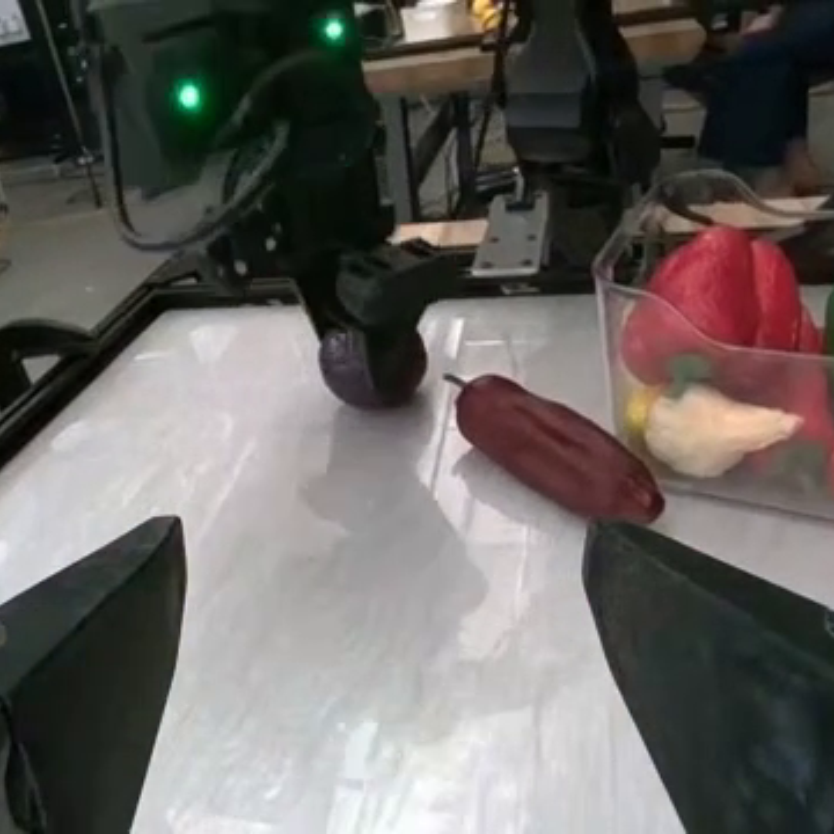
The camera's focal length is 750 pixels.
Hey, how wide's the chili in mm? Answer: Around 44 mm
The chili — how long is it in mm? Answer: Around 120 mm
what is distance of the chili to the camera
In mm, please. Answer: Around 358 mm
